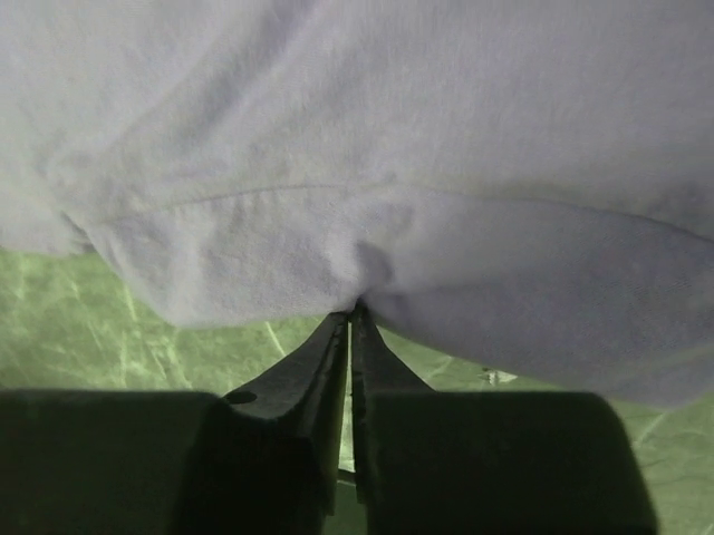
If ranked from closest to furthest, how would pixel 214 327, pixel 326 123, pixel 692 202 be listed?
pixel 692 202, pixel 326 123, pixel 214 327

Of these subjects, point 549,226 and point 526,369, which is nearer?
point 549,226

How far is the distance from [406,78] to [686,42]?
58 mm

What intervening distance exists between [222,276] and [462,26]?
117 millimetres

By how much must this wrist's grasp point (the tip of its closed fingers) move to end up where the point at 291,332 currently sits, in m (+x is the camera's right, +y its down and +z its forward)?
(-0.024, 0.008, 0.025)

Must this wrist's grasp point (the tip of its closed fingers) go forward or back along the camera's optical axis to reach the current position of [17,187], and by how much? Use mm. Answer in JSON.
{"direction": "forward", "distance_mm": 38}

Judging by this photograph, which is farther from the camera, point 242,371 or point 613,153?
point 242,371

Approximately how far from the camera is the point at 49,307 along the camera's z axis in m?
0.236

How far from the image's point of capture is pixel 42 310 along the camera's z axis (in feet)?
0.790

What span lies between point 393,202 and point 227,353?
0.115m

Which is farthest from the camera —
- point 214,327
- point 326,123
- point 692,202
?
point 214,327

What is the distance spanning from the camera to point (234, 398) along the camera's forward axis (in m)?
0.075

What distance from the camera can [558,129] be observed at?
0.102 meters

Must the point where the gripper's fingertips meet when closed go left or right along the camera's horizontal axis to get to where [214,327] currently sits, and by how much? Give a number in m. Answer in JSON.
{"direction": "left", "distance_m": 0.058}

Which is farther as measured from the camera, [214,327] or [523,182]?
[214,327]

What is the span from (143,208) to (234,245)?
0.139ft

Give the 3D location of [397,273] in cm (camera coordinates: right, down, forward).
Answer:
(1.0, 0.3, 13.8)

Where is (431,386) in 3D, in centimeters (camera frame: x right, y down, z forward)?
(1.2, 2.3, 8.2)

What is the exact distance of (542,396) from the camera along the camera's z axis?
34 millimetres

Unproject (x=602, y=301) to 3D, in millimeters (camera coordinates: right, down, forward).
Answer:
(64, 10, 117)

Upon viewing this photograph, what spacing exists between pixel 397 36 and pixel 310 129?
35mm

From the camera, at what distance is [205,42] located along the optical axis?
0.123 meters

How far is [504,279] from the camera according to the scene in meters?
0.126

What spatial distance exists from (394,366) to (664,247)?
0.073 m

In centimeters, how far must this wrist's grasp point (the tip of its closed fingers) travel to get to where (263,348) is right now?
5.5

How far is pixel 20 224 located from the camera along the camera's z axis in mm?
200

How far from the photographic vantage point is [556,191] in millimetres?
110
